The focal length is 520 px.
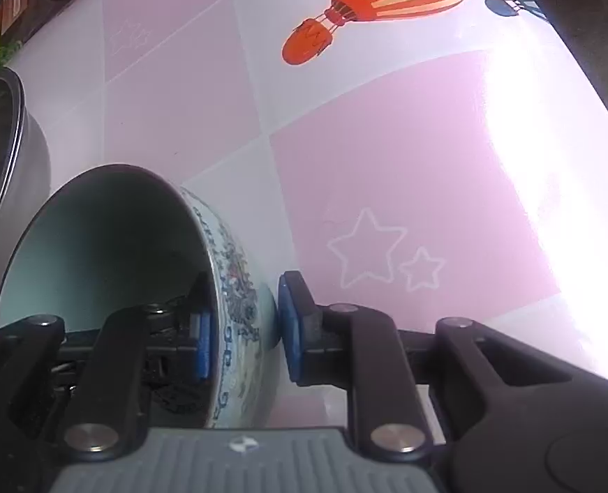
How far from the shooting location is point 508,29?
193 mm

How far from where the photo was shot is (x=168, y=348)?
9.7cm

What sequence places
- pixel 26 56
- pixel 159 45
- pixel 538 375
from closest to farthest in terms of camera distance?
pixel 538 375
pixel 159 45
pixel 26 56

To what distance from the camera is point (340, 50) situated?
20.2 cm

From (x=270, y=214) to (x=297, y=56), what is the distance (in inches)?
2.79

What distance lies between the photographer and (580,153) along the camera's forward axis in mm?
166

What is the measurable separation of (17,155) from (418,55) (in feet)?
0.650

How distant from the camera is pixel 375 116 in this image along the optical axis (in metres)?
0.185

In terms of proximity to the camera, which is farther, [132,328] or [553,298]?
[553,298]

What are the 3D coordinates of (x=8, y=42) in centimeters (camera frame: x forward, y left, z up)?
(54.6, 37.1, 25.0)

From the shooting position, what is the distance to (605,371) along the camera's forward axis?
0.131 m

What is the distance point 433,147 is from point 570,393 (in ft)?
0.389

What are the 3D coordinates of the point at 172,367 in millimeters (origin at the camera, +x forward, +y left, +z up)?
(98, 25, -24)

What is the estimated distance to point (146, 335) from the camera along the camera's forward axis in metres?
0.092

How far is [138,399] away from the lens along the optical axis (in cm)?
6.9

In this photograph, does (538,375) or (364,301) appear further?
(364,301)

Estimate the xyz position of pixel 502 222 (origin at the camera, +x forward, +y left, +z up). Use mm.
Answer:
(156, -62, 6)

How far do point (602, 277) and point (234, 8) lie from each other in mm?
211

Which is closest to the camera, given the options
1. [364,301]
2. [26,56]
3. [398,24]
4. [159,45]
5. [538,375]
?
[538,375]

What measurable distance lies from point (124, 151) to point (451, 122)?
0.552 ft

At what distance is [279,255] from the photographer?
19.0cm

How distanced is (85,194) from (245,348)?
8.7cm

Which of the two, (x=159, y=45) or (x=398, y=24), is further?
(x=159, y=45)
